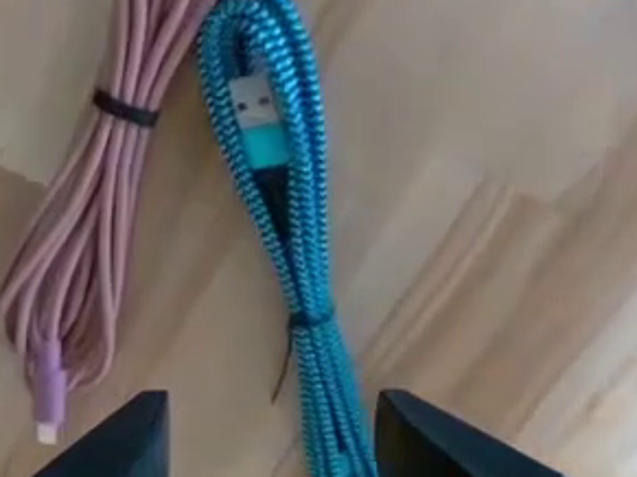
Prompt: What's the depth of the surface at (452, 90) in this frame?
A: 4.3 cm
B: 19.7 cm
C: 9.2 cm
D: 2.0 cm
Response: B

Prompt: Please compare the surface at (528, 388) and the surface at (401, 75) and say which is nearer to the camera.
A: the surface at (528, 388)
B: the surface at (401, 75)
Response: B

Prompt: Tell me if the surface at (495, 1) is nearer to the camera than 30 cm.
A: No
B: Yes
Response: B

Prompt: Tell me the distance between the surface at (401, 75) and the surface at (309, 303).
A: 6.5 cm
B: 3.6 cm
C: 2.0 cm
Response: A

